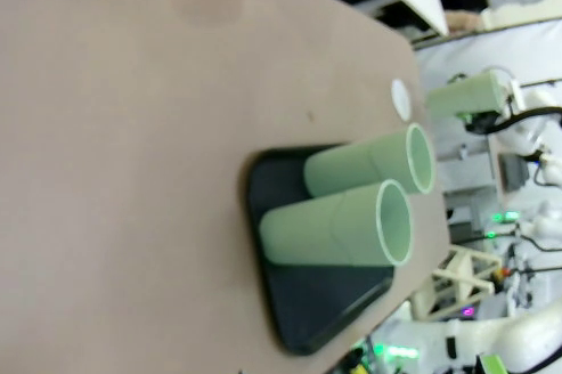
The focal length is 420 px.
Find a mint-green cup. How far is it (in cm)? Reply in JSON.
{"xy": [355, 227], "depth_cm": 39.4}
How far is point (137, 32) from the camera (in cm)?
35.1
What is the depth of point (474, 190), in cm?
272.9
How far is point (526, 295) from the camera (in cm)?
258.0
